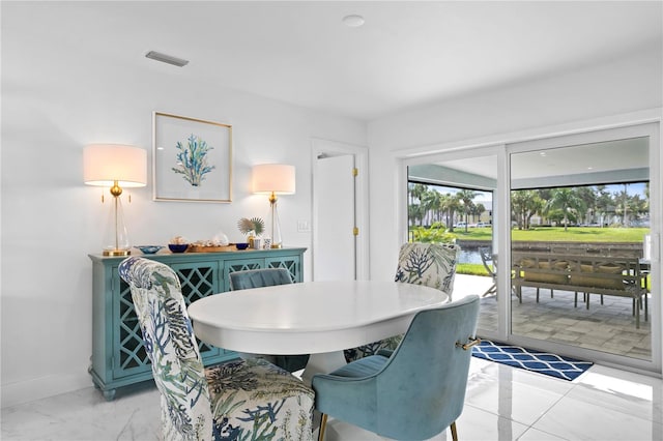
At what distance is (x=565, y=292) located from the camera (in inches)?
142

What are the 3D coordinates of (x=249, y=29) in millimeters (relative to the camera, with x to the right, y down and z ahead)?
(-528, -1225, 2615)

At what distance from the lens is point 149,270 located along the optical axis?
143 centimetres

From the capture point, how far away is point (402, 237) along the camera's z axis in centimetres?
476

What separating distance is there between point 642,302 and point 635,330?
0.23 m

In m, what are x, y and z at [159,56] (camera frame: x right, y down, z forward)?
(-1.26, -1.20, 2.98)

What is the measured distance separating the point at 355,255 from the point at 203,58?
9.15 ft

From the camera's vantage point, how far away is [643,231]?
3.17m

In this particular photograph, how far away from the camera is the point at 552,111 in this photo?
3.50 meters

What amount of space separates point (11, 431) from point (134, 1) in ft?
8.27

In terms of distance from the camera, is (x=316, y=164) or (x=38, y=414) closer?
(x=38, y=414)

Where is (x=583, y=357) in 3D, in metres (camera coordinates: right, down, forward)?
(2.11, 1.15, 3.42)

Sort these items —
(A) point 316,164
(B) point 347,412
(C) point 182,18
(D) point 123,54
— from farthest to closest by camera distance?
(A) point 316,164
(D) point 123,54
(C) point 182,18
(B) point 347,412

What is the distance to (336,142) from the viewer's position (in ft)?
15.3

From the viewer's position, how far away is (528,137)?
364 cm

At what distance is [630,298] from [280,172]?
307 centimetres

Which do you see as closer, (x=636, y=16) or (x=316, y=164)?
(x=636, y=16)

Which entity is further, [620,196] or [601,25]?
[620,196]

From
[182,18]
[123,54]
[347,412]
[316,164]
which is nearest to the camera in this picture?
[347,412]

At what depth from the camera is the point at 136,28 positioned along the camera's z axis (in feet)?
8.48

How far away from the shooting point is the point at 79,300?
294 cm

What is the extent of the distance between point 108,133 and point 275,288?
1819mm

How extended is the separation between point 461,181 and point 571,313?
1602mm
